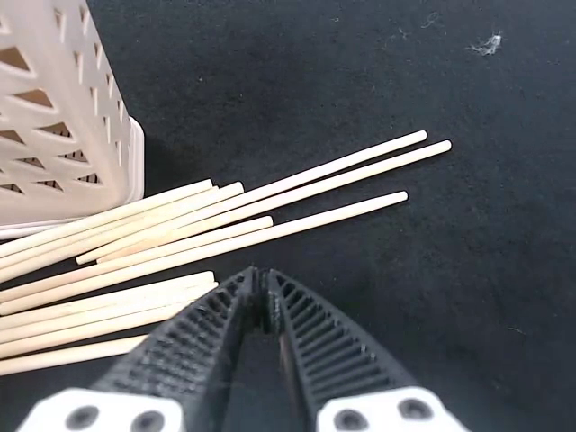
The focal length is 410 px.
Estimate the camera's range to point (470,102). Answer in a sentence. It's roughly 23.3 cm from the lens.
So how far is point (59,167) from point (482,176)? Tell me briefly. approx 19.7 cm
What depth does the camera see point (562,226) at? Tell me briefly. Maybe 19.8 cm.
How far does the camera sit from point (59,167)? Tell me briefly. 16.3 cm.
